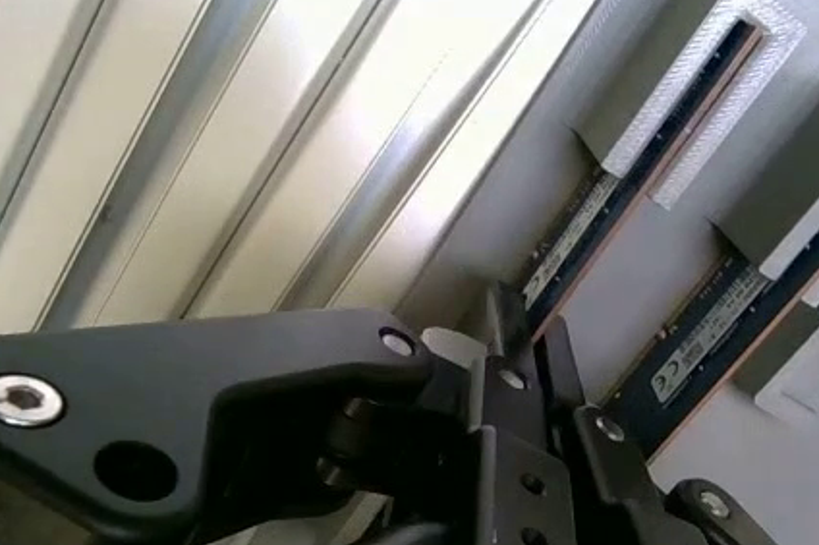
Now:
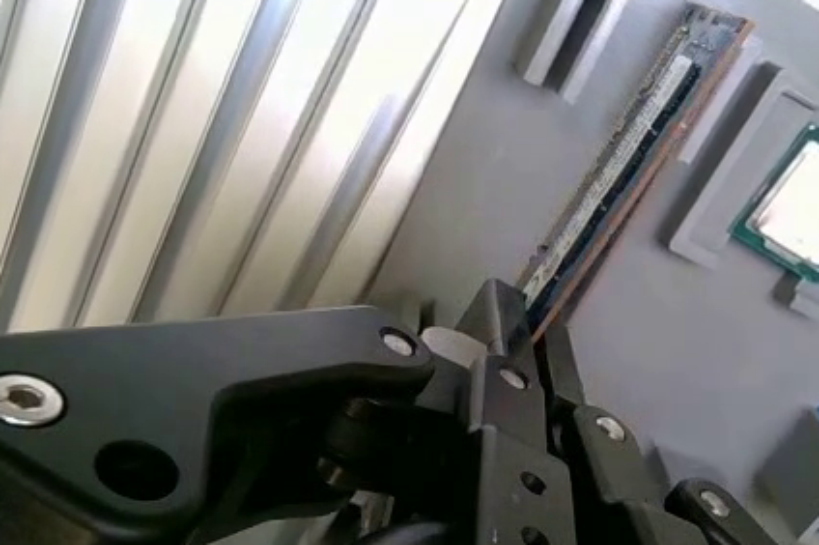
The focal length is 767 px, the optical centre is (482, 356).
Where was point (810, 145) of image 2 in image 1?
out of view
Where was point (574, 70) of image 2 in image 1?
[674, 160]
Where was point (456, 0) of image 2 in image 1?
[506, 31]
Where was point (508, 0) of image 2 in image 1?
[582, 41]
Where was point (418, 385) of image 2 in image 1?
on the gripper
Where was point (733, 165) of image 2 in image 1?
out of view
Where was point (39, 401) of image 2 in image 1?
on the gripper
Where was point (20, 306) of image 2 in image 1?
out of view
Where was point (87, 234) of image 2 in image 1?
out of view
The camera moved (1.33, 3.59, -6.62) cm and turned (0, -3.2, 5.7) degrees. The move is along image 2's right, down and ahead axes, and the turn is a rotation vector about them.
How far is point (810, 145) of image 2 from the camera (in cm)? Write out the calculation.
Same point in image 1: out of view, so can't triangulate
Estimated depth: about 21.7 cm
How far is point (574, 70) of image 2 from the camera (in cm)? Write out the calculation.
Same point in image 1: (674, 160)
Lens distortion: small
Without the rotation = (674, 160) rotated by (0, 3.2, -5.7) degrees = (699, 137)
Shift in x = 699 - 574 = 125 px
Pixels from centre = 699 - 482 = 217 px
Depth = (focal length * move right - pixels from centre * move ahead) / shift = (767 * 1.33 - 217 * (-6.62)) / 125 = (1020.11 - (-1436.54)) / 125 = 2456.65 / 125 = 19.7 cm
